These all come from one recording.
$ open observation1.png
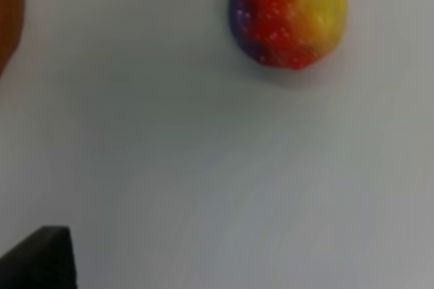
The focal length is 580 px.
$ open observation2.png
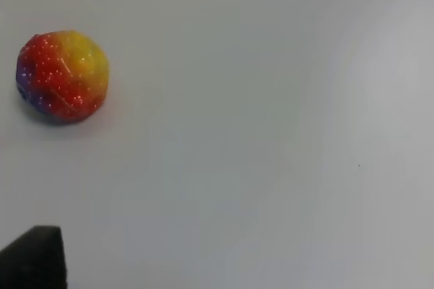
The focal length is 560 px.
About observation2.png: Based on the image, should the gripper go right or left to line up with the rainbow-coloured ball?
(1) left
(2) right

(1)

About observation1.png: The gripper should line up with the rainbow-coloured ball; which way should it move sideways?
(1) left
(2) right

(2)

